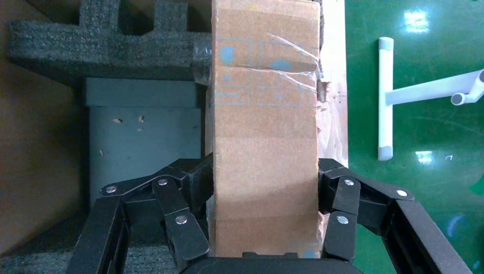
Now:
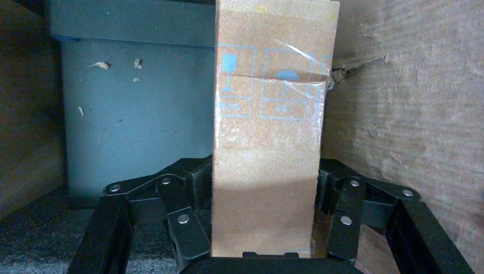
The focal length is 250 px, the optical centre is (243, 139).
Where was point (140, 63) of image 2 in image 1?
[142, 118]
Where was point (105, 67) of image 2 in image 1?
[118, 122]
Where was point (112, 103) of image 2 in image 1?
[123, 146]
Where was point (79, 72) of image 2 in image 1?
[101, 127]
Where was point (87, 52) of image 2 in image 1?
[107, 113]
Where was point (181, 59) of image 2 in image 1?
[170, 114]
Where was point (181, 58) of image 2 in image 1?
[170, 114]
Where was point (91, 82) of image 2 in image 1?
[109, 133]
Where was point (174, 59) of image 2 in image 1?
[165, 115]
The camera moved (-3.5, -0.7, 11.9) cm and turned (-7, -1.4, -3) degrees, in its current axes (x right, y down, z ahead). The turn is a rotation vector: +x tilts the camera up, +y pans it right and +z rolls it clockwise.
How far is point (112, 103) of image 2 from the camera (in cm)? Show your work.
Same point in image 1: (123, 146)
Lens distortion: small
Without the rotation = (123, 146) rotated by (7, 1.4, 3) degrees = (130, 109)
Parallax in x = 130 − 112 = 18 px
Pixels from centre = 130 − 243 = -113 px
Depth = (focal length × move right − pixels from centre × move ahead) ÷ parallax = (250 × (-3.5) − (-113) × 11.9) ÷ 18 = (-875 − (-1344.7)) ÷ 18 = 469.7 ÷ 18 = 26.1 cm
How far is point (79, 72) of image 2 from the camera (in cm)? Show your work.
Same point in image 1: (101, 127)
Lens distortion: small
Without the rotation = (101, 127) rotated by (7, 1.4, 3) degrees = (109, 89)
Parallax in x = 109 − 79 = 30 px
Pixels from centre = 109 − 243 = -134 px
Depth = (focal length × move right − pixels from centre × move ahead) ÷ parallax = (250 × (-3.5) − (-134) × 11.9) ÷ 30 = (-875 − (-1594.6)) ÷ 30 = 719.6 ÷ 30 = 24.0 cm
